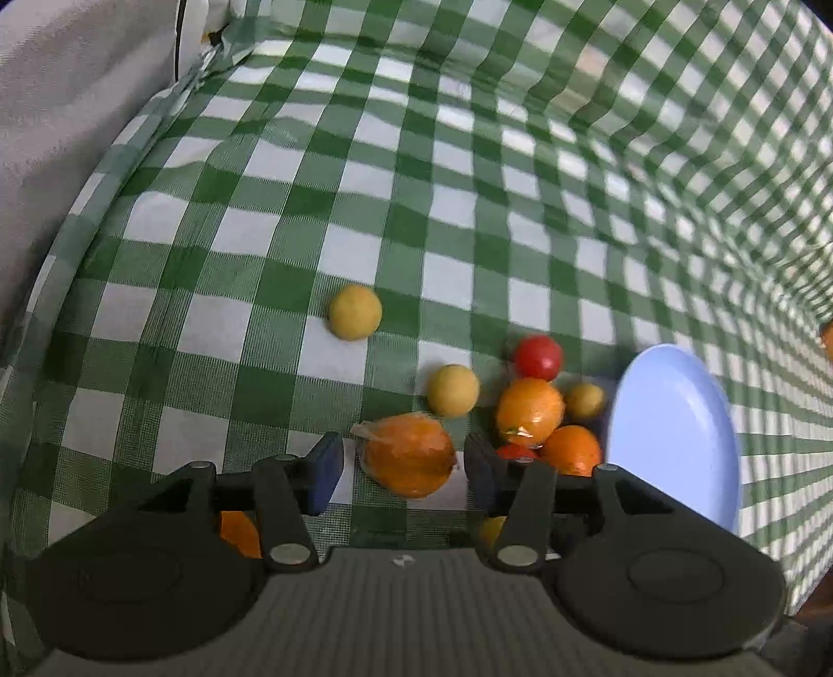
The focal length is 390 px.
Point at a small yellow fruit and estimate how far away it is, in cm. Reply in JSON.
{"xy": [354, 309], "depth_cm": 18.6}
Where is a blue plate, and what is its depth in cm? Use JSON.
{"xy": [669, 428], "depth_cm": 25.4}
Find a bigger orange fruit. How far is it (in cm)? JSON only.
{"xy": [530, 408], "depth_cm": 19.3}
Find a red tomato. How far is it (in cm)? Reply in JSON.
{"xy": [536, 355], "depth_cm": 21.7}
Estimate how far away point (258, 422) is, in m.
0.169
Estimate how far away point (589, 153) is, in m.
0.347
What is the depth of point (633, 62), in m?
0.279
